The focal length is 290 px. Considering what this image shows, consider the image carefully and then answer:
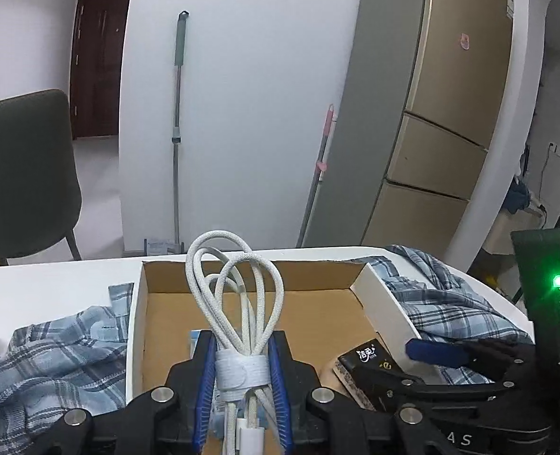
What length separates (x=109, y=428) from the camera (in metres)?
0.054

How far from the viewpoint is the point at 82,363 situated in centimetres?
15.8

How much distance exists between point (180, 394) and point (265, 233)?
4.763ft

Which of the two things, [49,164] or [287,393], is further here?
[49,164]

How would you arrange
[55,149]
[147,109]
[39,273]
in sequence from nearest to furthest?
[39,273] → [55,149] → [147,109]

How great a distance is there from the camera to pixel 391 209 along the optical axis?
1023 millimetres

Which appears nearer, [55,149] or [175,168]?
[55,149]

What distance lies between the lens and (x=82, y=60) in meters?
2.567

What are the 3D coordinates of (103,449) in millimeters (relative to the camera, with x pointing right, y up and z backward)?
(-44, -56, -48)

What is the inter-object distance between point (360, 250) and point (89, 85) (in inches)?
151.64

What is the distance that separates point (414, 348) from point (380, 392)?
0.255ft

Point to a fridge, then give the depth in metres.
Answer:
(446, 99), 0.829 metres

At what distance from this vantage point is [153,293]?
25.2 centimetres

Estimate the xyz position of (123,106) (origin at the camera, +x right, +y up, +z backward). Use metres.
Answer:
(-0.612, 0.517, -0.993)

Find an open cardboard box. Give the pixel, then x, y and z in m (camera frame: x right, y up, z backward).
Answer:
[317, 315], at (0.040, -0.088, -0.285)

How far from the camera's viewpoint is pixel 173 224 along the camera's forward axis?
1339mm

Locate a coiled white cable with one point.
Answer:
(242,318)

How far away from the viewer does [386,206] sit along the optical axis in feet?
3.308

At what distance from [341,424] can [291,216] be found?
145.7cm

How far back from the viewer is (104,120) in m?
3.068
